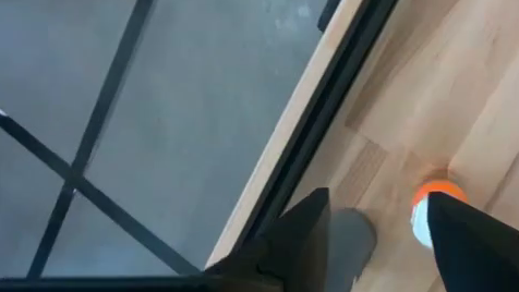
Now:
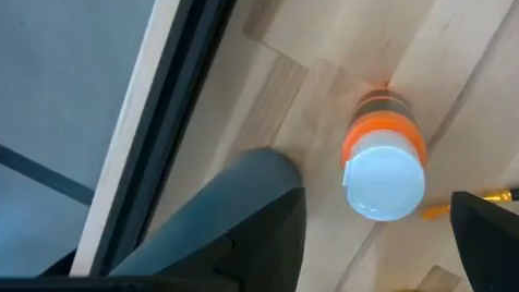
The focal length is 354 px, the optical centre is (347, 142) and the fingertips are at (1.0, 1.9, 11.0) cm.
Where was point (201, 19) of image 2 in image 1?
[321, 111]
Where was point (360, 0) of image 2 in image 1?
[429, 106]
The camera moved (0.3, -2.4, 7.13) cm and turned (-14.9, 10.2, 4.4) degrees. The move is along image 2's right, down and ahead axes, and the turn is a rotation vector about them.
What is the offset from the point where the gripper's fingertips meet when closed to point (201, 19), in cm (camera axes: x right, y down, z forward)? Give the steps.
Same point in image 1: (321, 111)
Lens distortion: small
Corrected for the turn = (321, 111) rotated by (14.9, -10.2, -4.4) degrees = (246, 16)
Parallax in x = 246 - 201 = 45 px
Pixels from centre = 246 - 347 = -101 px
Depth = (focal length * move right - pixels from centre * move ahead) / parallax = (354 * 0.3 - (-101) * 7.13) / 45 = (106.2 - (-720.13)) / 45 = 826.33 / 45 = 18.4 cm
Right of the camera ≈ -7.7 cm
Down from the camera ≈ -6.5 cm
Offset = (right, down, depth) - fingertips = (-7.7, -6.5, 18.4) - (1.0, 1.9, 11.0) = (-8.7, -8.4, 7.4) cm
Between the fingers? no
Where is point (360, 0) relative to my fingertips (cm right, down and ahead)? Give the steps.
Same point in image 1: (429, 106)
Lens distortion: small
Corrected for the turn = (429, 106) rotated by (14.9, -10.2, -4.4) degrees = (361, 6)
Parallax in y = 6 - 0 = 6 px, too small to triangulate
Estimated depth ≈ 19.1 cm
Right of the camera = (x - centre x) * depth / focal length = (360 - 347) * 19.1 / 354 = 0.7 cm
Down from the camera = (y - centre y) * depth / focal length = (0 - 142) * 19.1 / 354 = -7.7 cm
Offset = (right, down, depth) - fingertips = (0.7, -7.7, 19.1) - (1.0, 1.9, 11.0) = (-0.3, -9.6, 8.1) cm
Between the fingers? no
